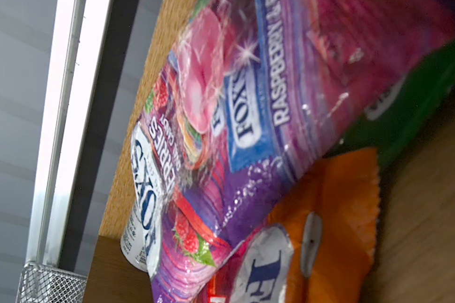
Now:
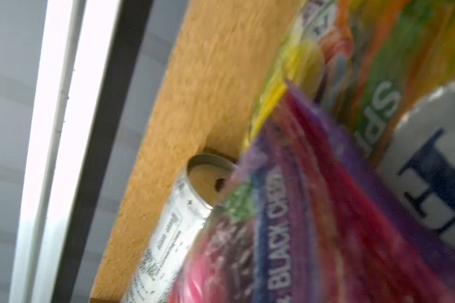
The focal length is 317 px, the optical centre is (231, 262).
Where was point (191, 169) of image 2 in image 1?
hidden
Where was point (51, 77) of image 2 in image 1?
[64, 24]
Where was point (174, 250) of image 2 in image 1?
hidden
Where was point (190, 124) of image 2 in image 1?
hidden
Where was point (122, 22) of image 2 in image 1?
out of view
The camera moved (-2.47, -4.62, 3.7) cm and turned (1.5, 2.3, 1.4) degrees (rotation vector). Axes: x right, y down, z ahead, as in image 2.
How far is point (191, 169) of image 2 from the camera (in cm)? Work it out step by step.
In image 1: hidden, so can't triangulate
Estimated depth: about 17.3 cm
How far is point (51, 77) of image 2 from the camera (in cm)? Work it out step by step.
In image 1: (64, 24)
Lens distortion: small, but non-square pixels can throw off triangulation
Estimated depth: about 17.2 cm
